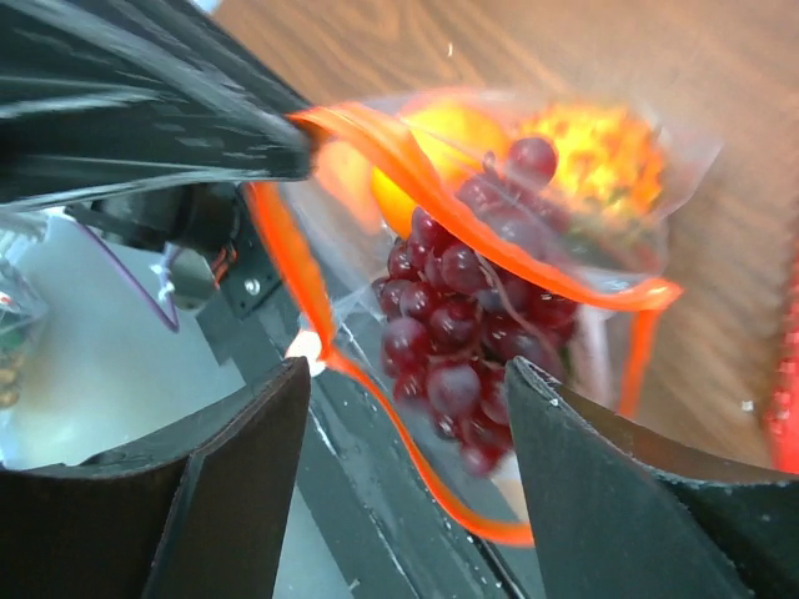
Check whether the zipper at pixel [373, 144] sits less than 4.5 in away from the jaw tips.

Yes.

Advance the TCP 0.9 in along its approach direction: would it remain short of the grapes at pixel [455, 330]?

Yes.

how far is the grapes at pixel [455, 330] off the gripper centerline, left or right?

0.02 m right.

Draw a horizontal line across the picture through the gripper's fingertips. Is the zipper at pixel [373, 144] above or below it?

Above.

